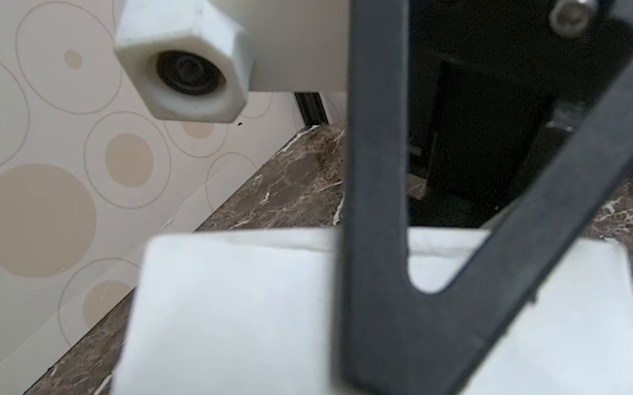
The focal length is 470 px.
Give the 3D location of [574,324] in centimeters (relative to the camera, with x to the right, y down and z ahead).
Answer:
(3.7, 1.7, 6.3)

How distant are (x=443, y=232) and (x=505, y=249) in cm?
1.1

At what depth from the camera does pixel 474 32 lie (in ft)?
0.271

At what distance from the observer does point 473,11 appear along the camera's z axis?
0.080 m

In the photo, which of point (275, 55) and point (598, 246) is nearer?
point (598, 246)

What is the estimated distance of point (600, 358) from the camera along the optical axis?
0.200 feet

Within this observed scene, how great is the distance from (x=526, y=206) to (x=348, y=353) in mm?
32

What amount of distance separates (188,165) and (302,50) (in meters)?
0.517

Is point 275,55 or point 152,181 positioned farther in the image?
point 152,181

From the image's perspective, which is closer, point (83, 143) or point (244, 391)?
point (244, 391)

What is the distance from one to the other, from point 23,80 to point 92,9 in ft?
0.340

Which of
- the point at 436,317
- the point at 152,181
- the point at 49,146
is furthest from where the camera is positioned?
the point at 152,181

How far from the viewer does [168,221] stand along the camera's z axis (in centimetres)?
61.3

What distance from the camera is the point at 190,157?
25.13 inches

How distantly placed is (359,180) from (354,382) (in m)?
0.027

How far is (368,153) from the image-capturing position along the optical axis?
72mm

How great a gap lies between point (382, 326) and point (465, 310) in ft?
0.038

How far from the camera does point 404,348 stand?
0.202ft

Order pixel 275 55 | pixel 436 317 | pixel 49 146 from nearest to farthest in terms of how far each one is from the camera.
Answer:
1. pixel 436 317
2. pixel 275 55
3. pixel 49 146

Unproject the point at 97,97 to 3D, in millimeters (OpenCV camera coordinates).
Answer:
(-229, -99, 541)

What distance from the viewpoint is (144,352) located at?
0.228ft

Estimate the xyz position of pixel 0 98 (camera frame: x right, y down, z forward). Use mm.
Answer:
(-282, -83, 471)

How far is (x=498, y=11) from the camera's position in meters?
0.077
